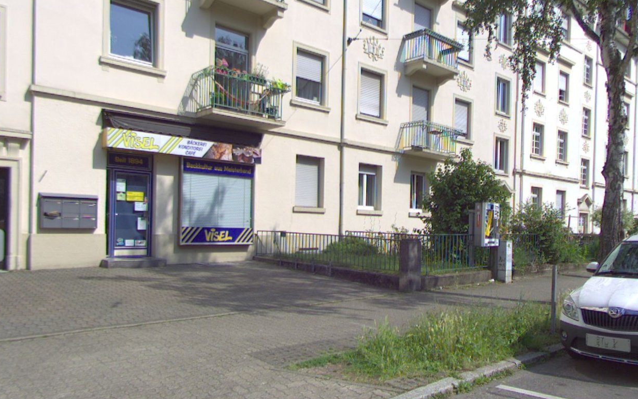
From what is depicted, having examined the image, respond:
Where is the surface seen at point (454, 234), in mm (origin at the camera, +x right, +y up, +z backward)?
(3761, -938, -14074)

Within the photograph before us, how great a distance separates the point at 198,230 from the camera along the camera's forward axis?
1381cm

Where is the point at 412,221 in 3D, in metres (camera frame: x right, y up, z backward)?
(3.66, -0.81, -19.87)

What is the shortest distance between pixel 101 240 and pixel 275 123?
5956 mm

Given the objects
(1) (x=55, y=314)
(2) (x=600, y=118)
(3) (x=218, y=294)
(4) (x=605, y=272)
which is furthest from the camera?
(2) (x=600, y=118)

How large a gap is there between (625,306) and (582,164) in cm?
2819

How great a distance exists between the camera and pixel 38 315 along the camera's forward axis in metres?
7.23

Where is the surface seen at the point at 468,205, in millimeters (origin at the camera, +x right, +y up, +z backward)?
(4040, -164, -13758)

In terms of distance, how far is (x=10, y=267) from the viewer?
11270mm

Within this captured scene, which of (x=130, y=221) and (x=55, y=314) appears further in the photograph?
(x=130, y=221)

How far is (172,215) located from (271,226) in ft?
10.4

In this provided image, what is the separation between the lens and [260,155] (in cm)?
1513

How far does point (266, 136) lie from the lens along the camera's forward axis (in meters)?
15.6

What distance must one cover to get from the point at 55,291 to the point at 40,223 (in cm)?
319

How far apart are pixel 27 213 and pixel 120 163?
2.37 meters

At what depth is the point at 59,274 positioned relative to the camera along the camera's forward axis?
36.2ft

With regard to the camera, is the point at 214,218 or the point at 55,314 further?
the point at 214,218

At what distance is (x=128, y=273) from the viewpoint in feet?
37.5

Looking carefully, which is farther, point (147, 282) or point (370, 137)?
point (370, 137)

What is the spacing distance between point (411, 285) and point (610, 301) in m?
5.45

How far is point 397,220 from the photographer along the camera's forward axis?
760 inches

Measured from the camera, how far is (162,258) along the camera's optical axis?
42.9 feet

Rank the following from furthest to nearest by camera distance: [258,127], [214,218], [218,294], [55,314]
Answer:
[258,127] > [214,218] > [218,294] > [55,314]
